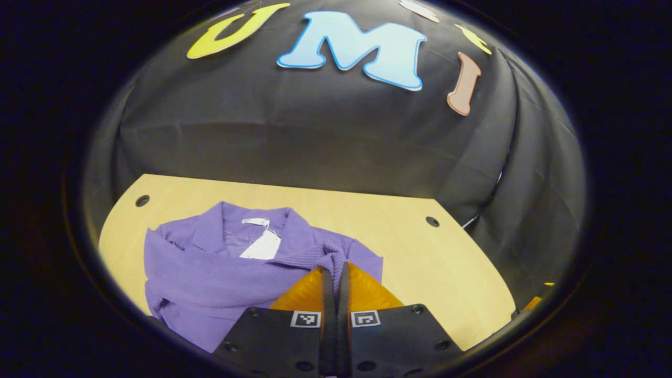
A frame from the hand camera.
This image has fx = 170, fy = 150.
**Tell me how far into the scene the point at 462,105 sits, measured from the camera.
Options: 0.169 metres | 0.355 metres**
0.355 metres

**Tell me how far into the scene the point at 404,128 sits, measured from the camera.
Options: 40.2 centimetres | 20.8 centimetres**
40.2 centimetres

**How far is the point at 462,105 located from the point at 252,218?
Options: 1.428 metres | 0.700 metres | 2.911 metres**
0.700 metres

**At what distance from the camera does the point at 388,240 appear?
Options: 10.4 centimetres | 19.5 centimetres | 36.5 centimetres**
36.5 centimetres

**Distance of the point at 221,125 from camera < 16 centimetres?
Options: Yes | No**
No

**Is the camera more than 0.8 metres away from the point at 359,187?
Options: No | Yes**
No

